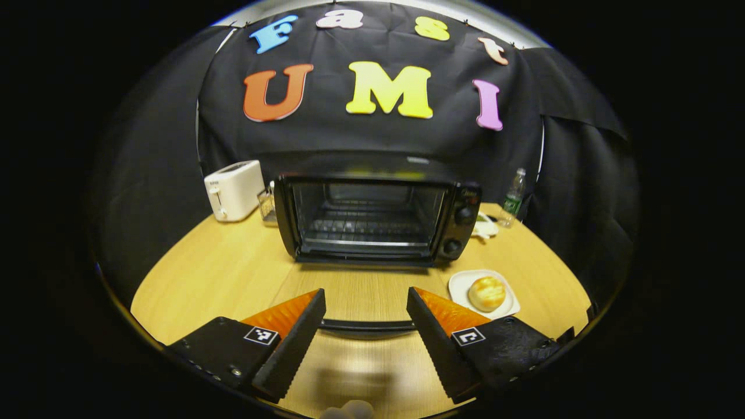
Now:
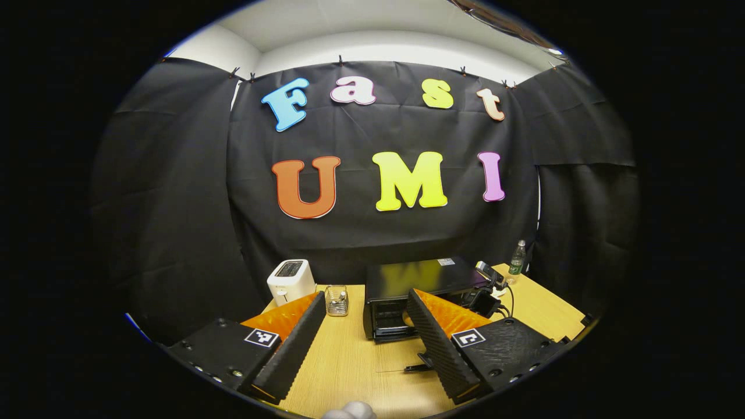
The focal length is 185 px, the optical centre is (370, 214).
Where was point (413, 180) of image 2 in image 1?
[393, 88]
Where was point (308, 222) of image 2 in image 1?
[270, 125]
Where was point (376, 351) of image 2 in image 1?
[297, 273]
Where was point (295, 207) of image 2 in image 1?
[258, 110]
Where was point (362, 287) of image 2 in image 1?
hidden
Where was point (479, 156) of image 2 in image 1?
[475, 82]
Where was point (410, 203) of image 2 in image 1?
[386, 109]
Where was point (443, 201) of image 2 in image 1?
[428, 113]
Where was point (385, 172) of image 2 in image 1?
[361, 78]
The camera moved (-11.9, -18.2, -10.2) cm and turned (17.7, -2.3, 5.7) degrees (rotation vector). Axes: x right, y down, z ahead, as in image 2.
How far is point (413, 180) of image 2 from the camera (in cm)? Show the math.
Match in image 1: (393, 88)
Lens distortion: too large to triangulate
Depth by eye ≈ 75.4 cm
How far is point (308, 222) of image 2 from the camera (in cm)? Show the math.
Match in image 1: (270, 125)
Lens distortion: too large to triangulate
Depth by eye ≈ 74.6 cm
